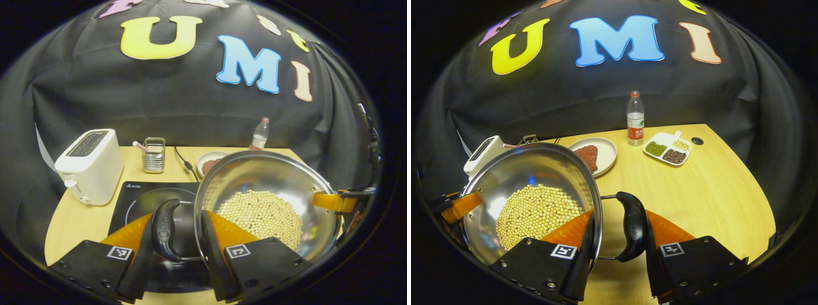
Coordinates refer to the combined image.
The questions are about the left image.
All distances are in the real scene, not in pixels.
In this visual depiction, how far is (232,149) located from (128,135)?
1.739 feet

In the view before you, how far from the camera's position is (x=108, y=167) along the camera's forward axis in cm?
31.7

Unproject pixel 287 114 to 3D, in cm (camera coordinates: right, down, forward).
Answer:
(51.5, -24.5, 66.4)

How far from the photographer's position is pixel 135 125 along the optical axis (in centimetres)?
53.3

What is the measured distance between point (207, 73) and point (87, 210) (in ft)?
2.308

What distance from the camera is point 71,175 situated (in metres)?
0.188

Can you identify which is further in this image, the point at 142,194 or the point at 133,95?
the point at 133,95

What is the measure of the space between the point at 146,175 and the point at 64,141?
0.552 meters

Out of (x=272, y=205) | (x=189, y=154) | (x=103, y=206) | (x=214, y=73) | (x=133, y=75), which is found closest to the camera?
(x=272, y=205)

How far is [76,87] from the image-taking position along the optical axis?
312mm

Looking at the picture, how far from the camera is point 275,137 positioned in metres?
0.754

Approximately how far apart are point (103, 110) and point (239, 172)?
0.583m

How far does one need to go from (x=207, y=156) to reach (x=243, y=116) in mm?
292

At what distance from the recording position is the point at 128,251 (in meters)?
0.053

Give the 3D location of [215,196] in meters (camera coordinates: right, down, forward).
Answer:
(0.021, 0.080, 0.204)

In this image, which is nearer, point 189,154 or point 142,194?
point 142,194

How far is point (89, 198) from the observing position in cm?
24.4

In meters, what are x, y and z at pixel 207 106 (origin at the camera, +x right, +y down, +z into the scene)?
(0.022, -0.224, 0.561)

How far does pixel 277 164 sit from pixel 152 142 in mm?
434

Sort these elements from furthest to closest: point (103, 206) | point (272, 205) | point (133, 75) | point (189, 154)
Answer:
1. point (189, 154)
2. point (133, 75)
3. point (103, 206)
4. point (272, 205)

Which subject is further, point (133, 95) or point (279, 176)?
point (133, 95)

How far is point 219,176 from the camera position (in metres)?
0.204

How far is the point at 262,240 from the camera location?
0.233 feet
